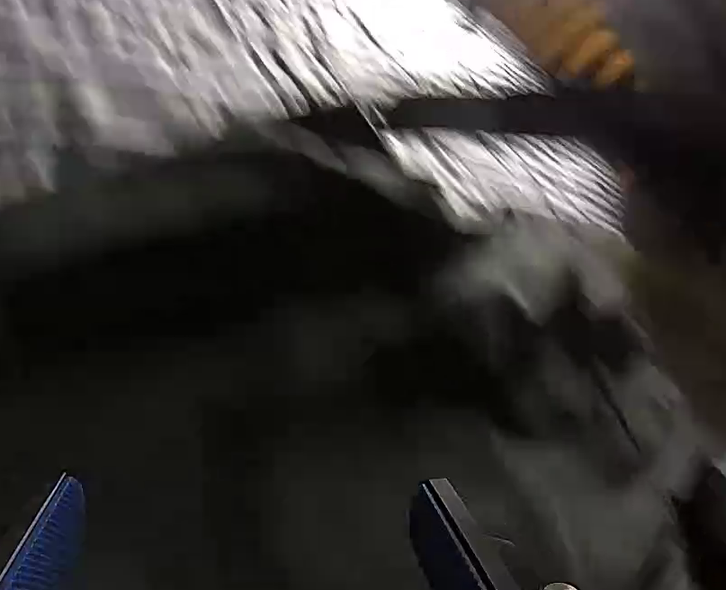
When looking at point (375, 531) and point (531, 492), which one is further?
point (531, 492)

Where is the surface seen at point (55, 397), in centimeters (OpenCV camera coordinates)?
(-7.7, 2.6, 12.3)

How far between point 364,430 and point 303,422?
2.6 centimetres

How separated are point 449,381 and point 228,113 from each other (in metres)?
0.15

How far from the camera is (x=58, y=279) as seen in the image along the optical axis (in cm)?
13.8

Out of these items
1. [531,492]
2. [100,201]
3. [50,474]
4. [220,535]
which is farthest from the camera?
[531,492]

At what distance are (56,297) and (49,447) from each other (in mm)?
43

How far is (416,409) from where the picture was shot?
21.4cm

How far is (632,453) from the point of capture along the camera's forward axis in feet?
1.16

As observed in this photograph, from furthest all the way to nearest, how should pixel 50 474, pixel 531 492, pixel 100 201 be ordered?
pixel 531 492
pixel 100 201
pixel 50 474

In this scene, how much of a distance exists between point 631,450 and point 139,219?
0.35m

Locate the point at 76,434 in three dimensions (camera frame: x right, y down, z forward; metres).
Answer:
(-0.071, 0.035, 0.122)

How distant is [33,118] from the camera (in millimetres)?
159

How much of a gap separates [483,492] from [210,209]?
15.7cm

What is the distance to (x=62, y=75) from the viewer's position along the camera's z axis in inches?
6.96

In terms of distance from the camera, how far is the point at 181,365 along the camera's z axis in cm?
15.4

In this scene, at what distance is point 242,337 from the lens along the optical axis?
174 millimetres

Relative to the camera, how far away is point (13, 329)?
12.3 centimetres

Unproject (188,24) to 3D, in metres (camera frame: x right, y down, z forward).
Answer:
(-0.082, -0.139, 0.248)

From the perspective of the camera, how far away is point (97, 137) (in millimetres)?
174

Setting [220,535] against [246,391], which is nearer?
[220,535]

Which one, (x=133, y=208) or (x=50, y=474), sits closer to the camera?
(x=50, y=474)

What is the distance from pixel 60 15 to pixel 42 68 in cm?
4.3
